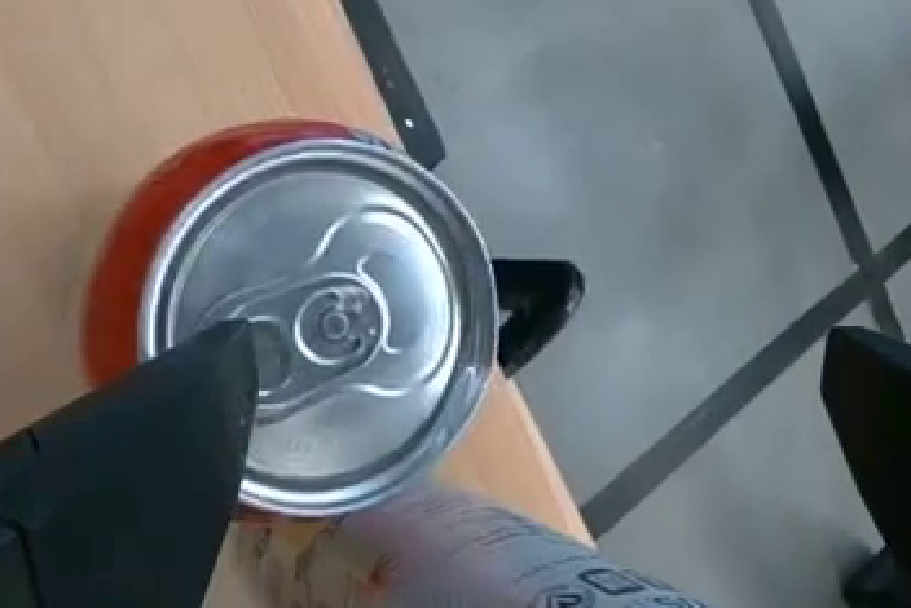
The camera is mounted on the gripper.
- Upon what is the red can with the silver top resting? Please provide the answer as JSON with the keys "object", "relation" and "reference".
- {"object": "red can with the silver top", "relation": "on", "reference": "light brown table"}
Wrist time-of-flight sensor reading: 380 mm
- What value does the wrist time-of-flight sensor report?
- The wrist time-of-flight sensor reports 380 mm.
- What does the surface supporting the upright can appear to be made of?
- It appears to be made of wood or a wood-effect material.
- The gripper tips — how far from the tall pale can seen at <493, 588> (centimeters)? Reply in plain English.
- Roughly 5.3 centimeters.
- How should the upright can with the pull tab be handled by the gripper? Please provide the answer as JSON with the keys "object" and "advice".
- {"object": "upright can with the pull tab", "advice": "Grasp it around its sides with gentle, even force, keep it upright, and avoid catching the tab."}
